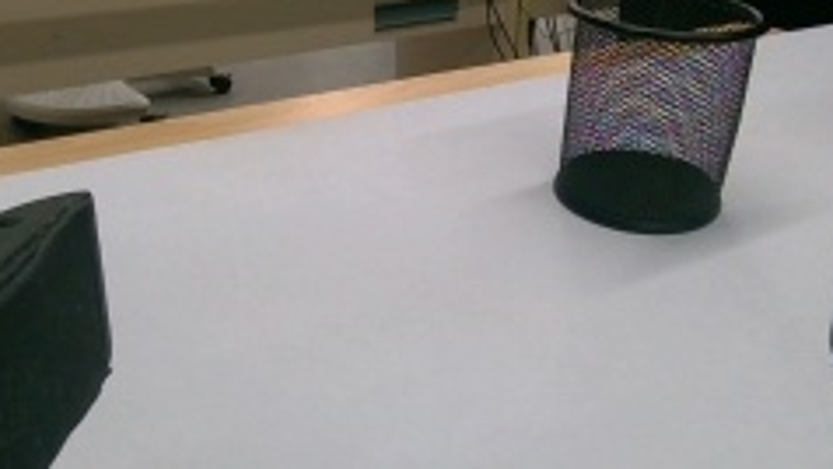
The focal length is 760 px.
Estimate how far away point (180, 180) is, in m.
0.41
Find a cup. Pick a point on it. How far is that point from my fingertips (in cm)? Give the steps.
Where the fingertips would meet: at (454, 222), depth ≈ 11.4 cm
Cup: at (663, 40), depth ≈ 31.7 cm
Ahead = object depth − fingertip depth = 31.7 − 11.4 = 20.3 cm
Right of the fingertips ≈ 10.5 cm
Down from the fingertips ≈ -6.3 cm
Distance = √(ahead² + right² + down²) = √(20.3² + 10.5² + (-6.3)²) = 23.7 cm
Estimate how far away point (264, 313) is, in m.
0.30
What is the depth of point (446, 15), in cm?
173.8
